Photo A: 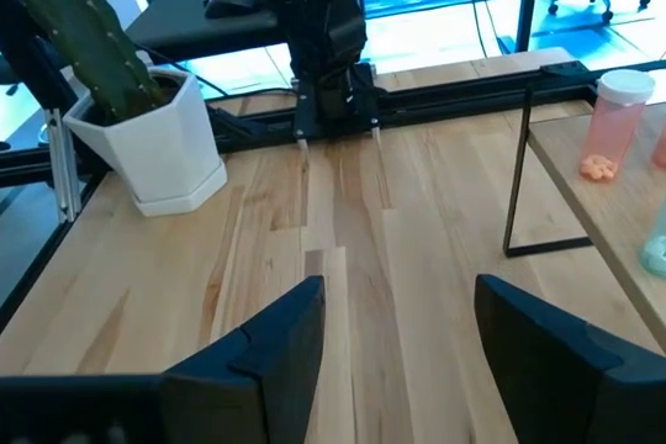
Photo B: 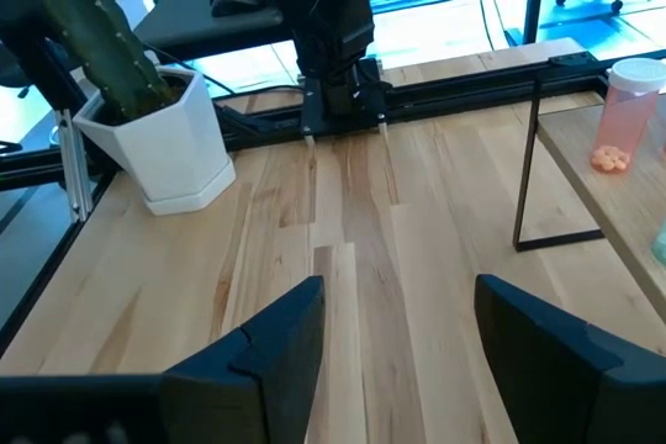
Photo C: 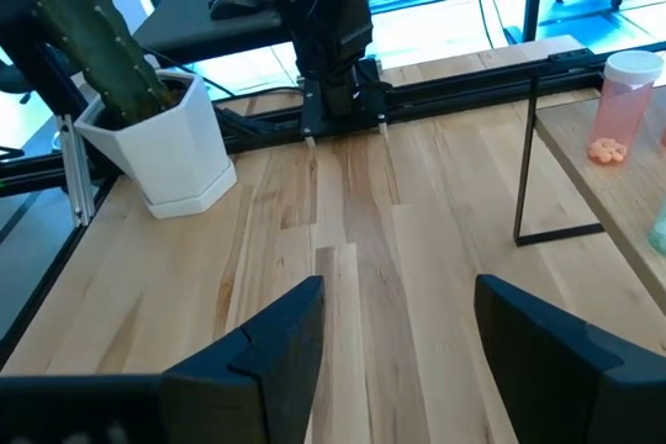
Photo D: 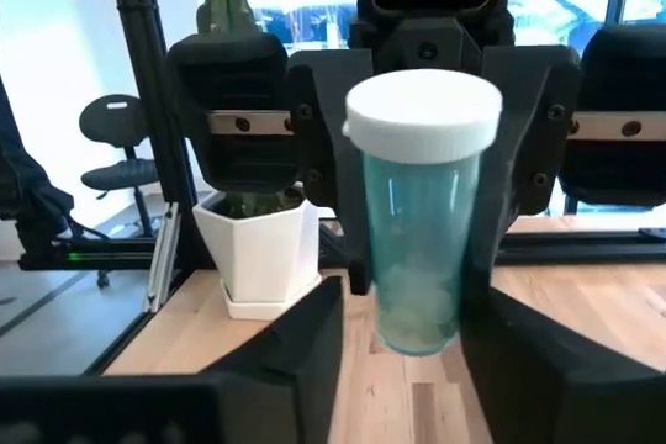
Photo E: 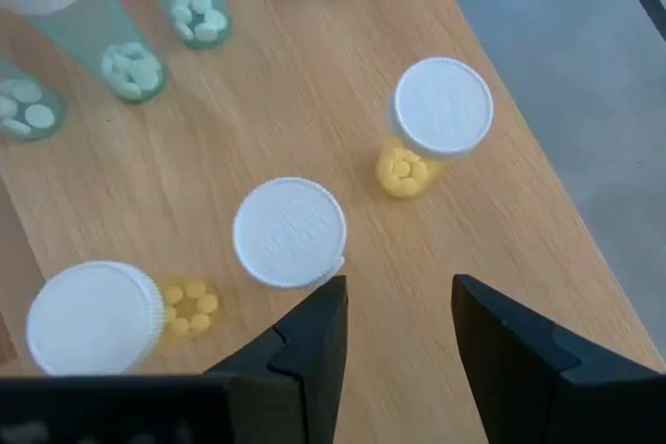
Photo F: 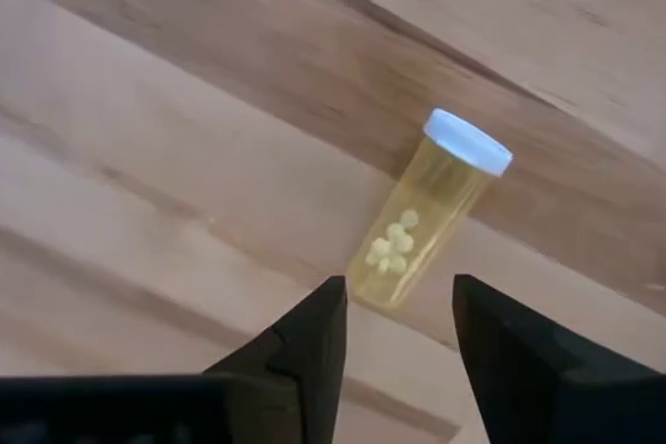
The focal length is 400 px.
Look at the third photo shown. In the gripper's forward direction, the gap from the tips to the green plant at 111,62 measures 330 mm.
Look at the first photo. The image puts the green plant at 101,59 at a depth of 390 mm.
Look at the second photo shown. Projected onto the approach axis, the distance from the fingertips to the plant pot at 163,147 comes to 347 mm.
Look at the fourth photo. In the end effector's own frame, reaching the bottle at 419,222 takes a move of 1 mm right, 26 mm up and 16 mm back.
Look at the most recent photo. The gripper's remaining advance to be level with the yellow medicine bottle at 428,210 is 38 mm.
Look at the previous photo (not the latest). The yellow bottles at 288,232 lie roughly 37 mm from the fingertips.
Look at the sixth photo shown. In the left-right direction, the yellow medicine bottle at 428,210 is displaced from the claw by 11 mm right.
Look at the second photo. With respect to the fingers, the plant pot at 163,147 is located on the left.
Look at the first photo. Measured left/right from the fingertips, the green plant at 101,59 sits 274 mm left.
